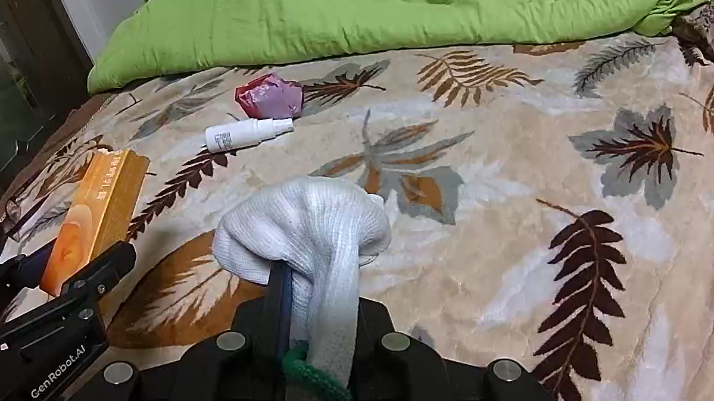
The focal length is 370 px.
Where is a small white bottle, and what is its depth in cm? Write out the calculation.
Location: (244, 133)
Endpoints: (205, 141), (292, 123)
Size in pixels = √((292 − 205)² + (141 − 123)²) = 89 px
Real size ≈ 9.8 cm
Depth = focal length × real size ÷ size in pixels = 370 × 9.8 ÷ 89 = 40.7 cm
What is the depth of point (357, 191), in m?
0.125
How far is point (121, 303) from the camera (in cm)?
26.4
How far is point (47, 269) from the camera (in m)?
0.179
